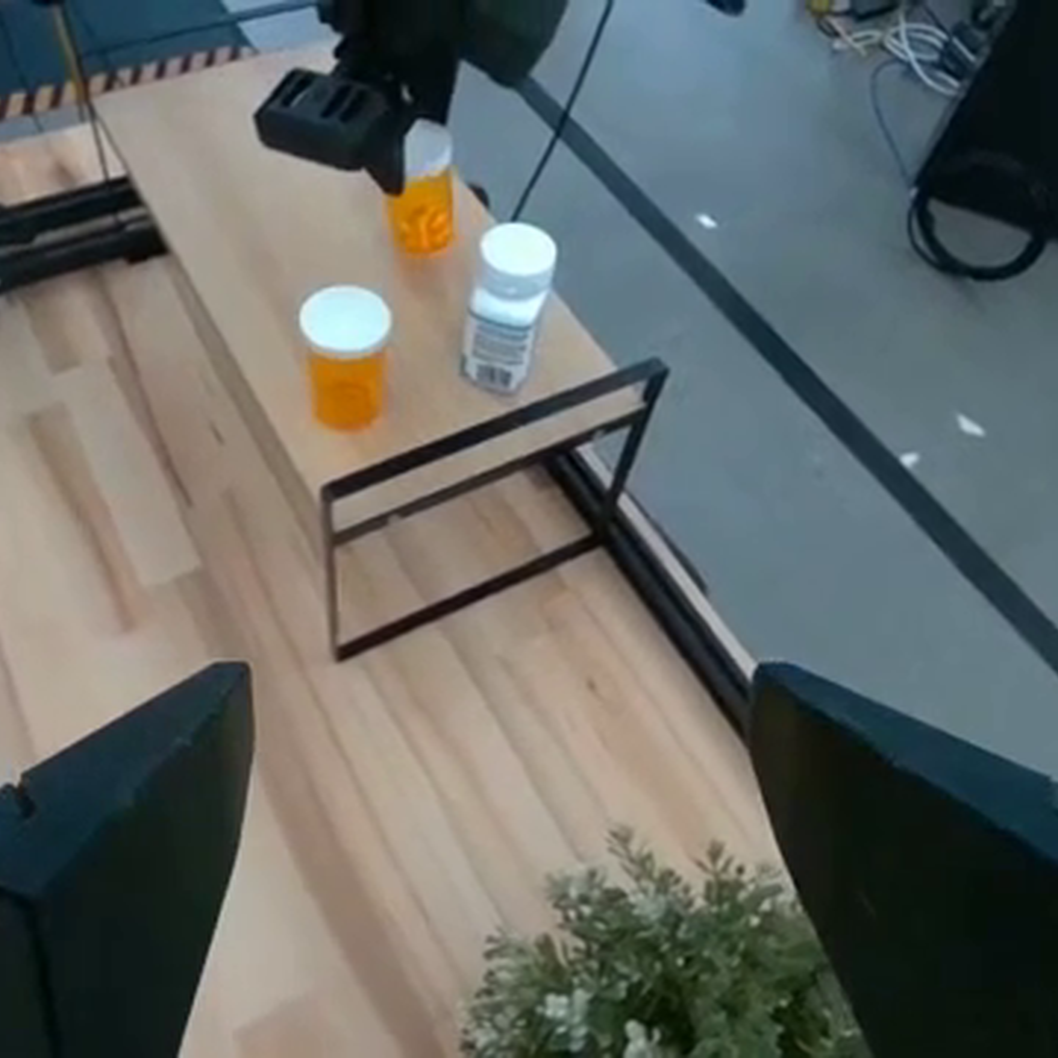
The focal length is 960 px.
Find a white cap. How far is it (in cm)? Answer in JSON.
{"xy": [342, 312], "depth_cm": 47.7}
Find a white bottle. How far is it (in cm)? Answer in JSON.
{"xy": [518, 248], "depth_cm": 48.2}
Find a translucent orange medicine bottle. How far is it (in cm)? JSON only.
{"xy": [424, 204], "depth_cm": 54.1}
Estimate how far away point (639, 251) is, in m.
2.103
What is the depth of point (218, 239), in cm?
59.8
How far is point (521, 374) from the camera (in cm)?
52.9
